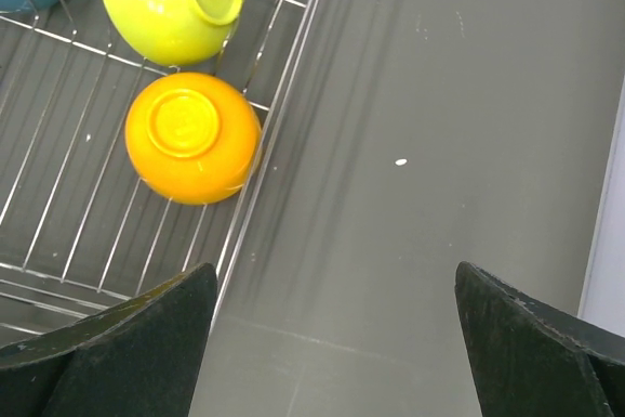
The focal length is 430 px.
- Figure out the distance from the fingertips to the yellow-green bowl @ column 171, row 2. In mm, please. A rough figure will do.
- approximately 249 mm
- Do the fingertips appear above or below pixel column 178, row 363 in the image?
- above
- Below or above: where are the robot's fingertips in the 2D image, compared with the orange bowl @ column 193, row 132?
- below
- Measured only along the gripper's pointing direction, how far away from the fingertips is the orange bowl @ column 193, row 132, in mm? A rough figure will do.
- approximately 169 mm
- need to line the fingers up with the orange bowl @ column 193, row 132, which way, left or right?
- left
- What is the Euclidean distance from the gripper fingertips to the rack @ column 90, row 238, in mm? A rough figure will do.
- approximately 313 mm
